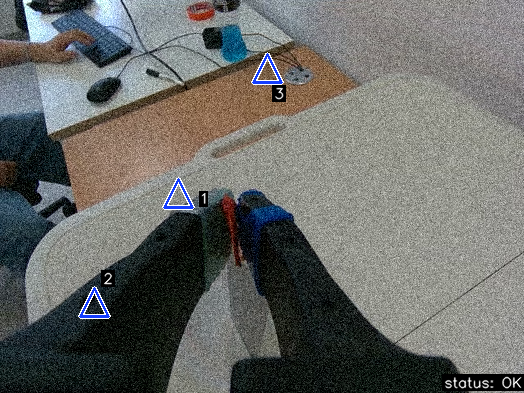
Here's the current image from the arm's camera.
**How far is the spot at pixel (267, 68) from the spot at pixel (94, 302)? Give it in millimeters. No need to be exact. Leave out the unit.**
880

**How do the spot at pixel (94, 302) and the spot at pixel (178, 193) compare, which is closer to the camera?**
spot at pixel (94, 302)

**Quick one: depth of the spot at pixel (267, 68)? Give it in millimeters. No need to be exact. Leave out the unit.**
865

